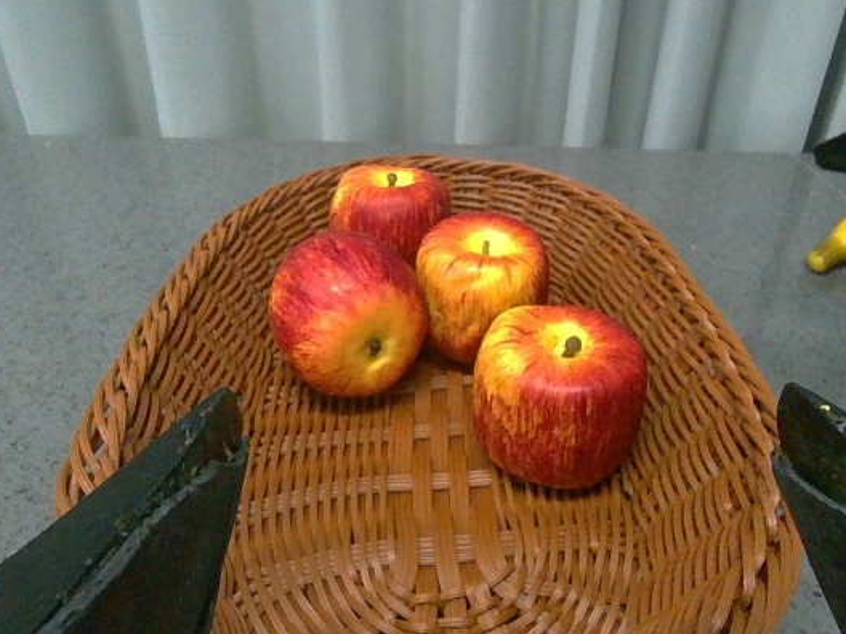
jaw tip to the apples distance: 136 millimetres
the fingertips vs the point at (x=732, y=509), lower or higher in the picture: Higher
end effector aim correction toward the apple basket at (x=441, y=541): Left: 8 millimetres / down: 142 millimetres
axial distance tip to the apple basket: 77 millimetres
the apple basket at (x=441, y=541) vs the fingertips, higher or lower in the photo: Lower
